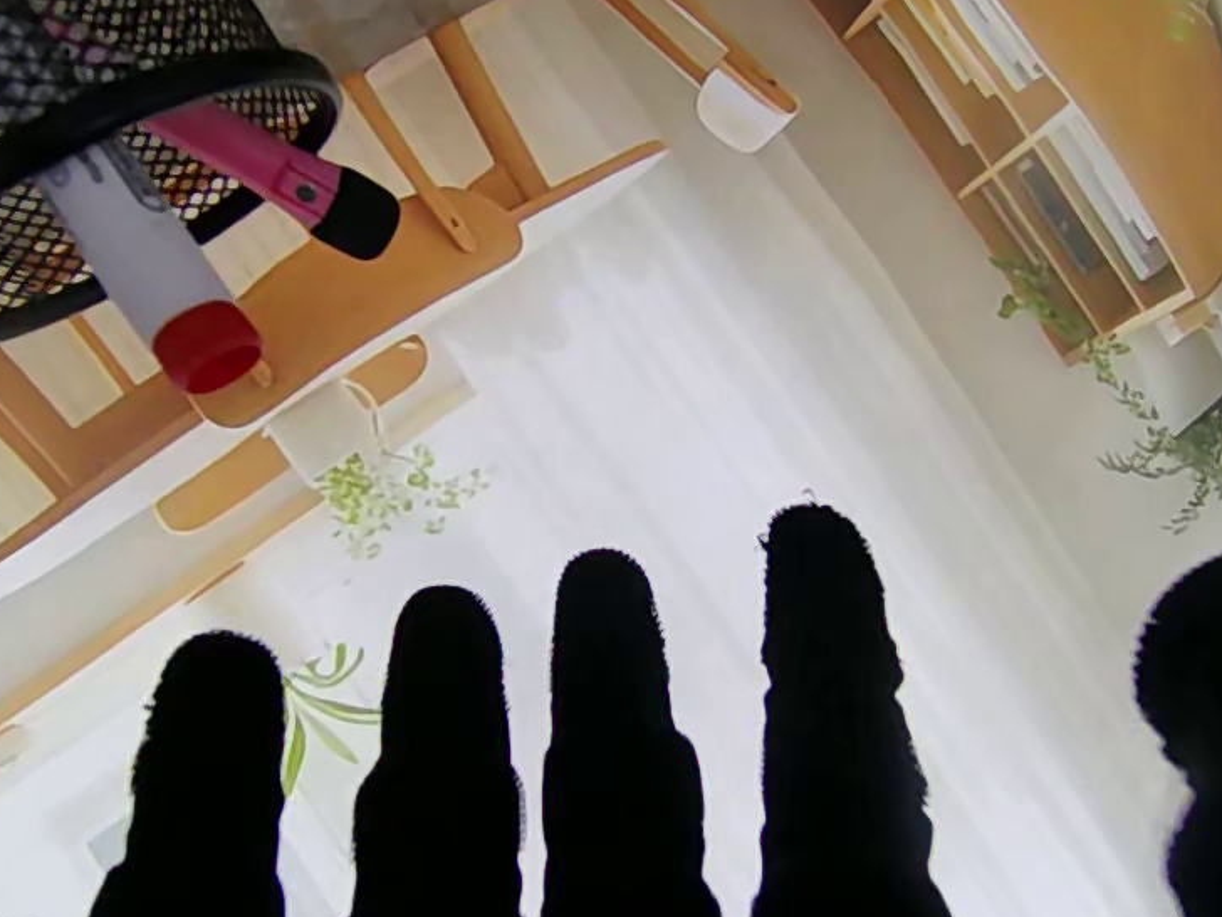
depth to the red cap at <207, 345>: 12.8 cm
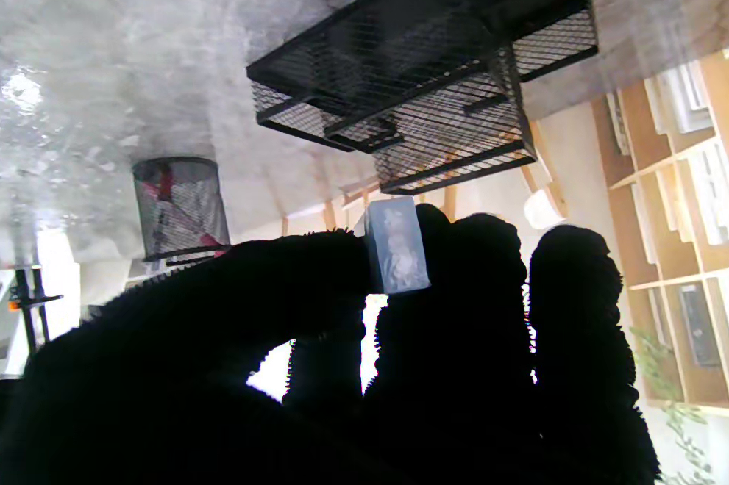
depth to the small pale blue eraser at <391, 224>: 9.3 cm
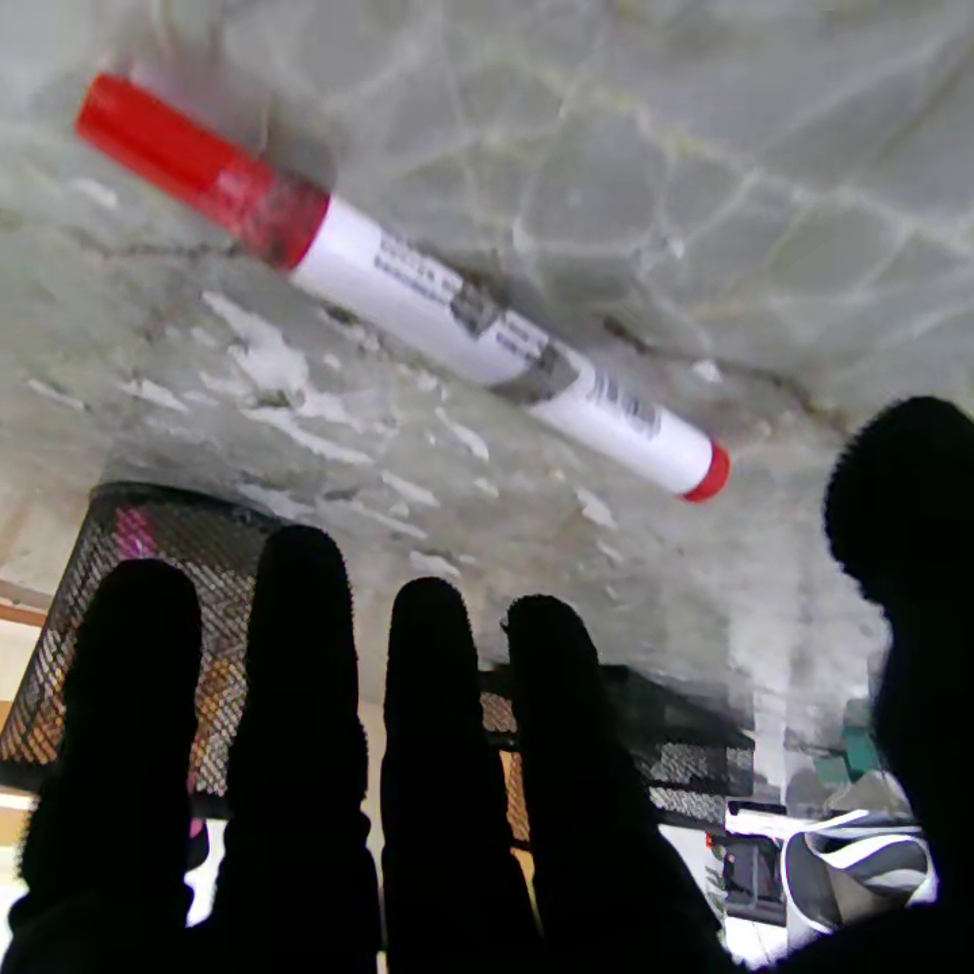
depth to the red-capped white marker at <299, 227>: 10.6 cm
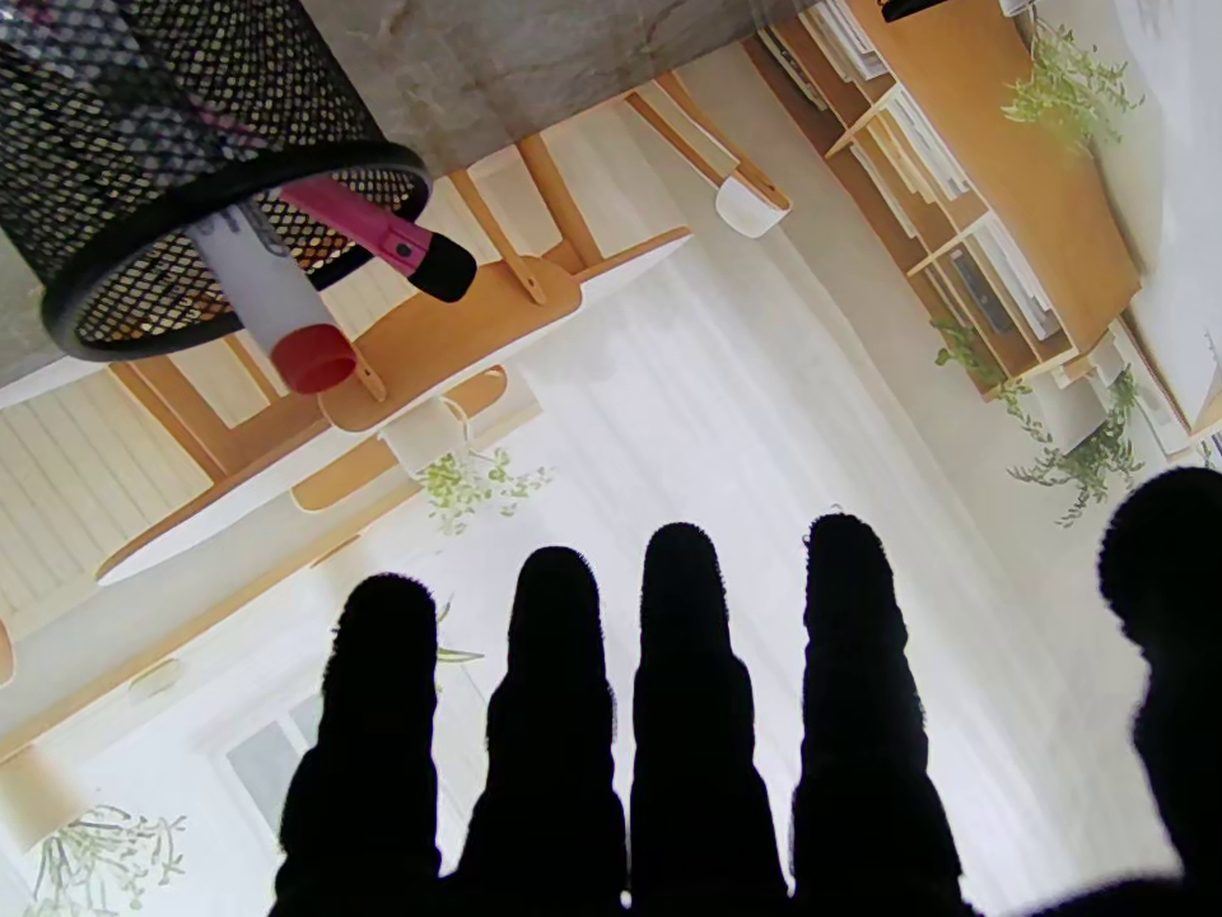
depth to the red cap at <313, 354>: 12.9 cm
